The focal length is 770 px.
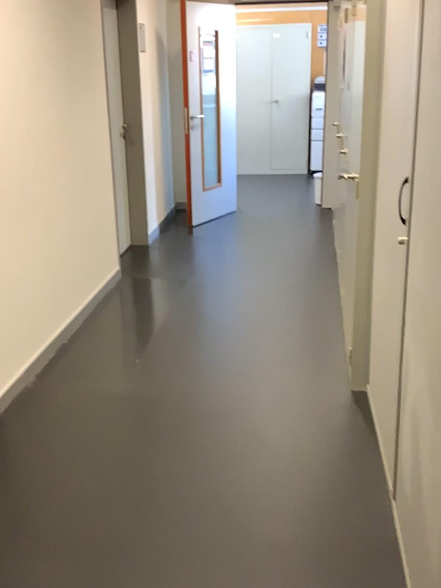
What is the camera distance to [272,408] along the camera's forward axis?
3489 mm

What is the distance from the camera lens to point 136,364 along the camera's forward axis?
4.00 metres

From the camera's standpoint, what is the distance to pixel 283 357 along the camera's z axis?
4.06 m

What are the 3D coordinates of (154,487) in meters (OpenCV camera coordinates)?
(-0.25, 0.73, 2.85)

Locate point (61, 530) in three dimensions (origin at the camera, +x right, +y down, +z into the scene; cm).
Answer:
(-55, 81, 258)

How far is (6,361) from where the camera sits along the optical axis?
3680 millimetres

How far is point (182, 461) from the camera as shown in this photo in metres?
3.03

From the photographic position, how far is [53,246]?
4.32 m

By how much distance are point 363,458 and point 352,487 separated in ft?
0.76

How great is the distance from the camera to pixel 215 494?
9.17 feet

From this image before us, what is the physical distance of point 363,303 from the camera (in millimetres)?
3712

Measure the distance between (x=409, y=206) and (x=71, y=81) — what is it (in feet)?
9.34

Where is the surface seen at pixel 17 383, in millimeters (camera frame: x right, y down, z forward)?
(-1007, 442, 3777)

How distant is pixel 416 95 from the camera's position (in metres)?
2.25
